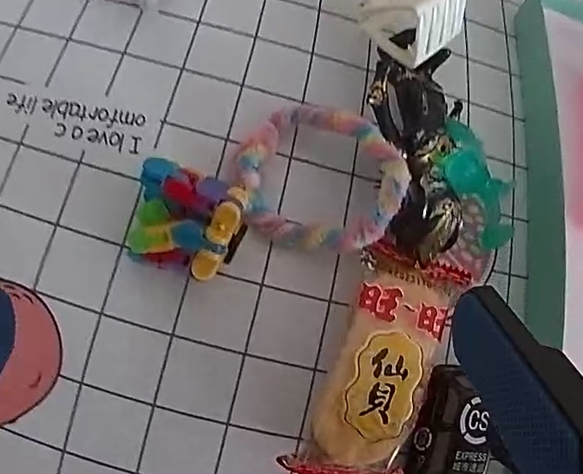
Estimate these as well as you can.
Is point [250, 277] nearer the camera than point [324, 397] is? -> no
Distance between point [276, 398] and point [81, 452] please -> about 7.9 centimetres
Estimate the camera's range to point [81, 452]. -> about 18.6 centimetres
How far into the scene is point [160, 439], counting from the camera? -> about 19.4 centimetres
In this photo, does point [250, 447] lie less than 10 centimetres from the point the shot was taken from? -> no
